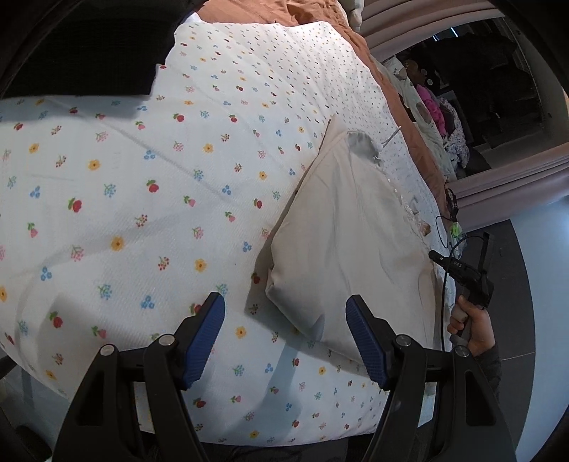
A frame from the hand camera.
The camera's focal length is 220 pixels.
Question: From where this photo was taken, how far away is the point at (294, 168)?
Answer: 19.0 centimeters

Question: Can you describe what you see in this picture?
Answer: A light beige piece of clothing lies on a white cloth with a small floral print, with dark gripper fingers in the foreground and a person's hand holding a black device at the right.

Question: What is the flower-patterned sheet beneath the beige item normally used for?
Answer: A sheet like that is normally used to cover a surface such as a bed or table.

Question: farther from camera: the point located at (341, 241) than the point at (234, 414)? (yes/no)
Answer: Yes

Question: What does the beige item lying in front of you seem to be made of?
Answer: It seems to be made of soft fabric.

